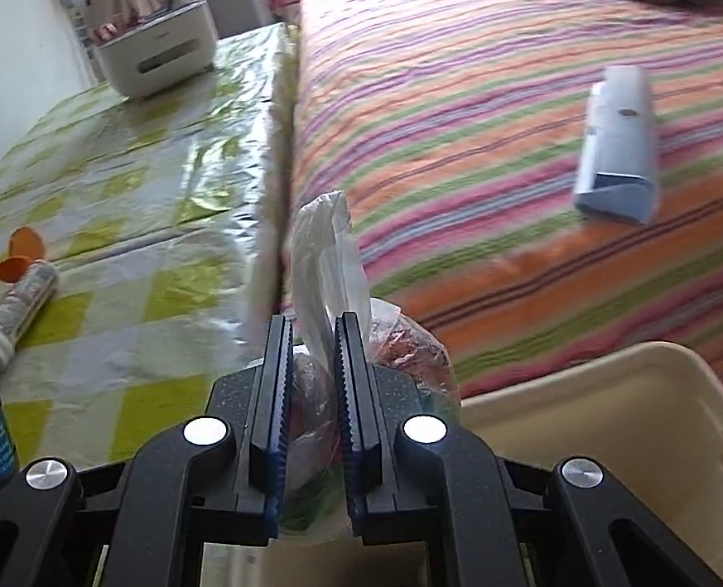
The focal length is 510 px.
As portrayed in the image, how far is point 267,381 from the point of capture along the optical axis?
0.10 metres

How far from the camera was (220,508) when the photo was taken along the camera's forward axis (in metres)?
0.07

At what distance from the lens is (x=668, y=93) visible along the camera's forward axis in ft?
1.20

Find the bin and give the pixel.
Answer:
[720,463]

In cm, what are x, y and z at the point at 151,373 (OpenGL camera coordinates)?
(-12.3, -5.1, -28.4)

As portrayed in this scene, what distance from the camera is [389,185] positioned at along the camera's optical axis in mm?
370

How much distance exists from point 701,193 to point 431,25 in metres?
0.52

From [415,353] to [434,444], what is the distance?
64mm

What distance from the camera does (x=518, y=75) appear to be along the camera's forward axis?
0.45 meters

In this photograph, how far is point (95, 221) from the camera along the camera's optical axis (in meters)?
0.46

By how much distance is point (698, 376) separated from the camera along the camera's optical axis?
193 mm

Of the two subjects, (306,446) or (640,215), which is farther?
(640,215)

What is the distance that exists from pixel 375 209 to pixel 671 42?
418mm

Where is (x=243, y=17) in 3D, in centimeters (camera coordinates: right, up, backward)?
(-48.9, 116.2, -189.3)

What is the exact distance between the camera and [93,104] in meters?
0.84

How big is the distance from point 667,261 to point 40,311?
1.497 feet

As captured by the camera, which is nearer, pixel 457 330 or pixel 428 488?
pixel 428 488
